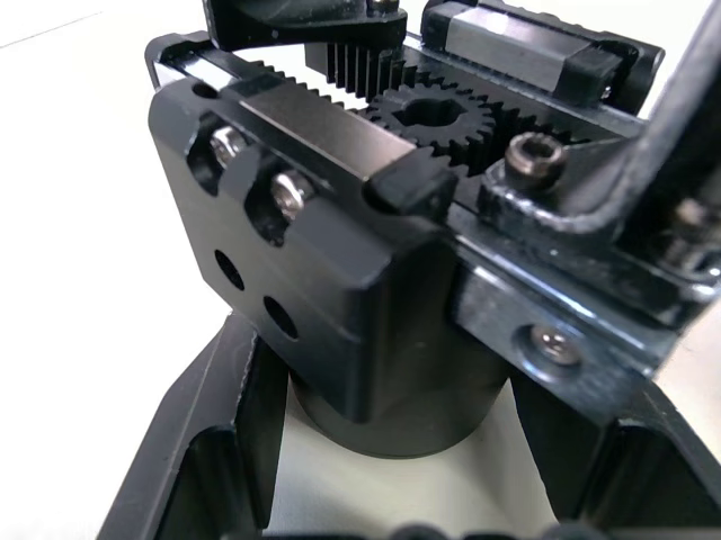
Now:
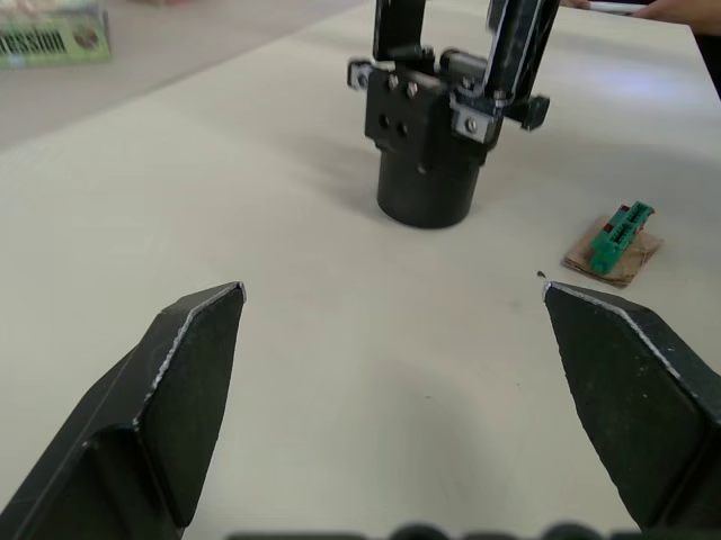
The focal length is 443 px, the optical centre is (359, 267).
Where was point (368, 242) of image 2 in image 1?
hidden
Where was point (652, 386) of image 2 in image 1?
on the gripper
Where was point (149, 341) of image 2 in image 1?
on the gripper
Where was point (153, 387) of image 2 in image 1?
on the gripper
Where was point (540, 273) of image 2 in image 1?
hidden
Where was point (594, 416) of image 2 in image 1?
on the gripper
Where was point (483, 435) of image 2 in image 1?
out of view
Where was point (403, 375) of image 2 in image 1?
out of view
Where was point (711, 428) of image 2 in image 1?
on the gripper
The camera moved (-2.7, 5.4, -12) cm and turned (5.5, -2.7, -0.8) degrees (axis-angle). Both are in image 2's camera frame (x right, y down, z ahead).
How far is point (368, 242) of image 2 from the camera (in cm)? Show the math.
In image 1: hidden, so can't triangulate
Depth by eye ≈ 21.1 cm
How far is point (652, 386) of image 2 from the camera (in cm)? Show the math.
In image 1: it moves with the camera, so can't triangulate
Depth by eye ≈ 6.6 cm
